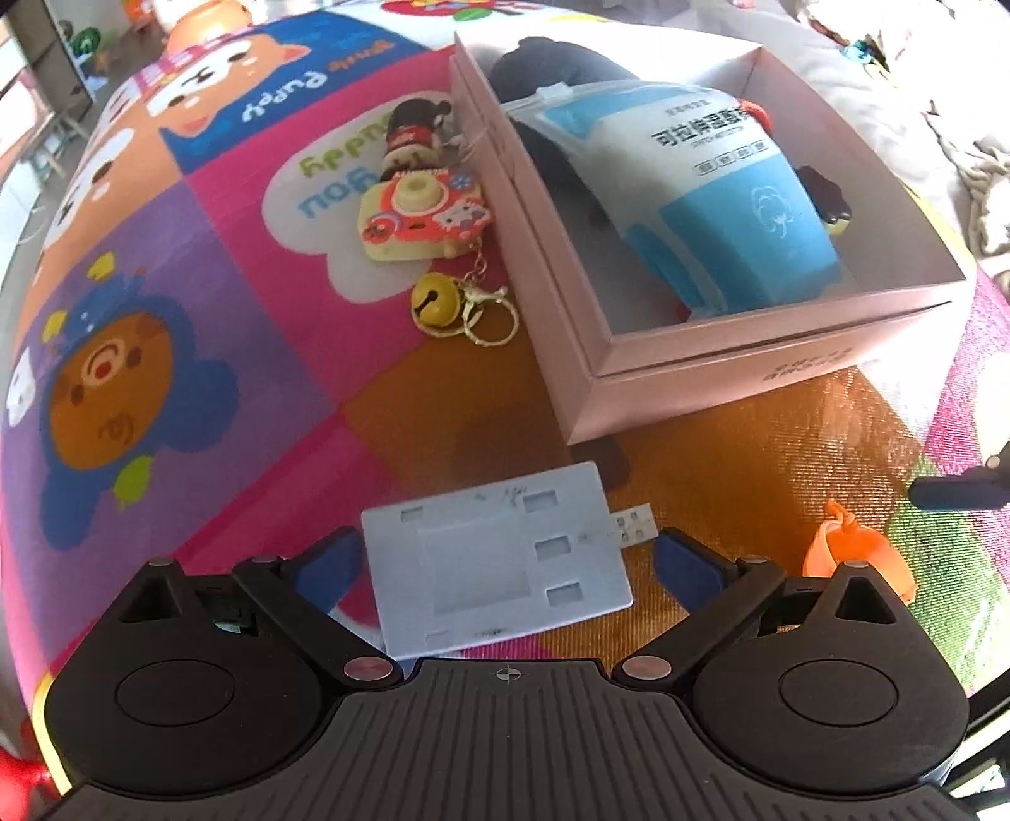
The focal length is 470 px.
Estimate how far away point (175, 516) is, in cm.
15.1
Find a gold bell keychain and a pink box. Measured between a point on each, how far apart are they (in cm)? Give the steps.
Gold bell keychain: at (447, 306), depth: about 17.5 cm
Pink box: at (615, 363), depth: about 11.6 cm
Difference in the image plane: about 5.7 cm
Depth difference = 17.5 - 11.6 = 5.9 cm
Straight-line distance = sqrt(difference in the image plane^2 + depth difference^2) = sqrt(5.7^2 + 5.9^2) = 8.2 cm
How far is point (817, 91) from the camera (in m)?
0.479
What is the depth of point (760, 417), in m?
0.174
